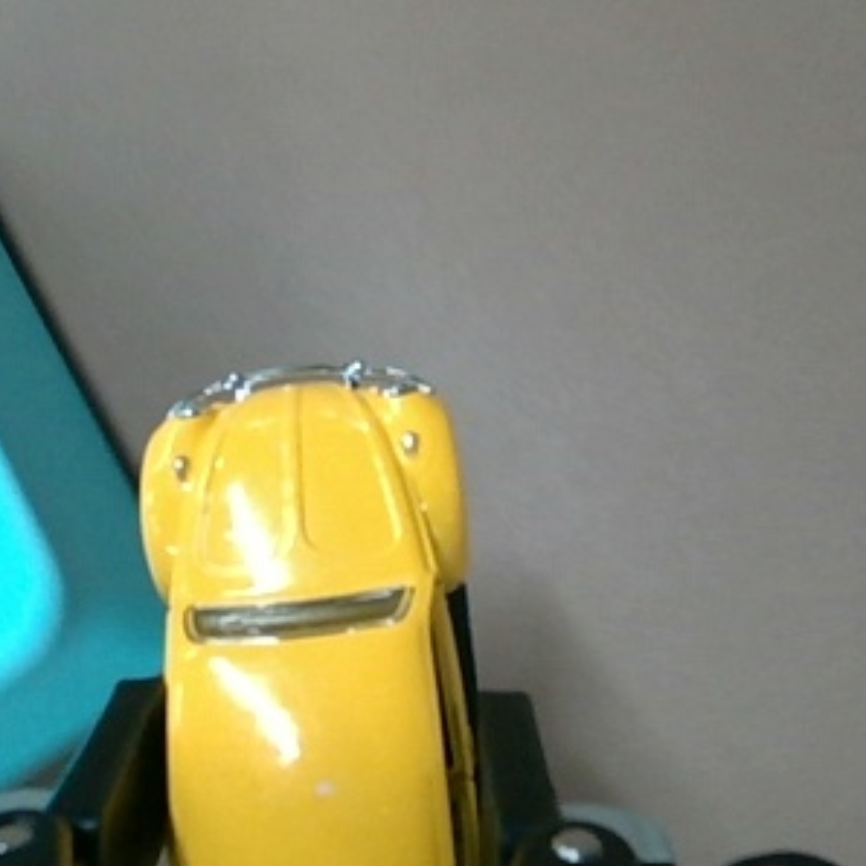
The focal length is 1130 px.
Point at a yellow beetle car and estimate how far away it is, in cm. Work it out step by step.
Pixel: (303, 510)
Edge pixels: (171, 716), (467, 702)
Size in pixels = sqrt((467 - 171)^2 + (716 - 702)^2) = 296 px
True size ≈ 3.9 cm
Distance from the camera = focal length * true size / size in pixels = 1130 * 3.9 / 296 = 14.9 cm
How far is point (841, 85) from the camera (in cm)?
31.6
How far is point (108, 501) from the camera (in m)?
0.282
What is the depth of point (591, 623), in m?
0.287
